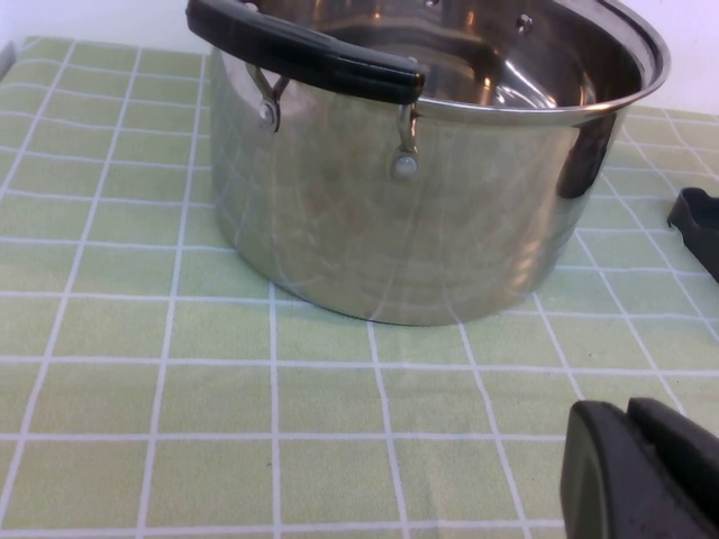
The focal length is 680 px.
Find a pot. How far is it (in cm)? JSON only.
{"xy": [428, 168], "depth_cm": 27.2}
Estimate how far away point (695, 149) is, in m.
0.562
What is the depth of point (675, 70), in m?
0.599
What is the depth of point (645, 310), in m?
0.390
